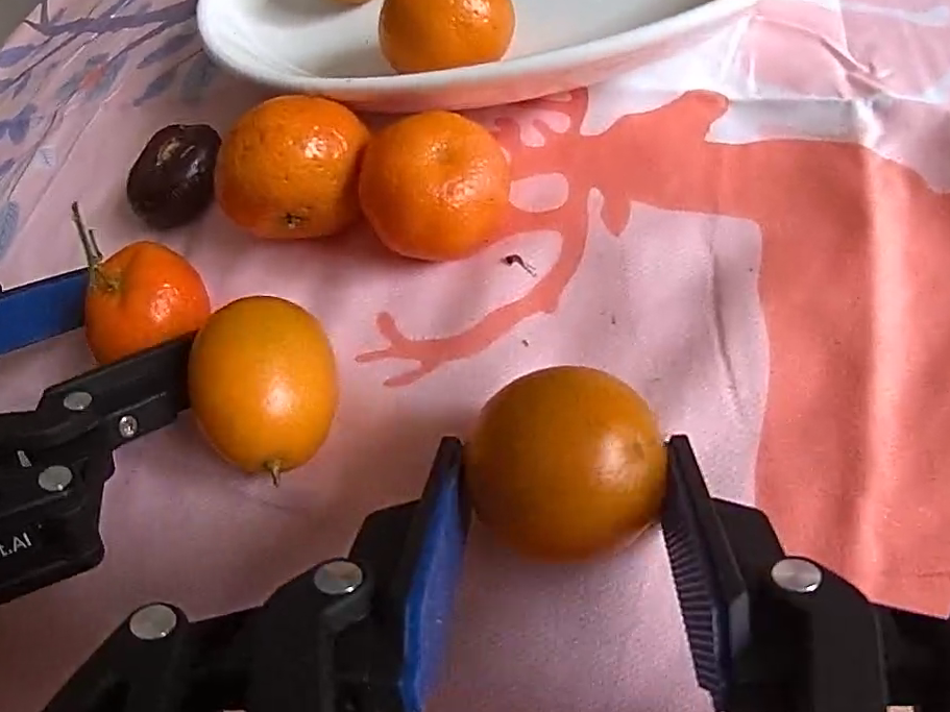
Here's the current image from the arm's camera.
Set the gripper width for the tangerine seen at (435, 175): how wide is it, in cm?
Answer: 3.7
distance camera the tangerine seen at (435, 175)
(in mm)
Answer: 145
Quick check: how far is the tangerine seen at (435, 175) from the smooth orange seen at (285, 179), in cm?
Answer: 3.9
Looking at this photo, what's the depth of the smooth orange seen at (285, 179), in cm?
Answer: 14.6
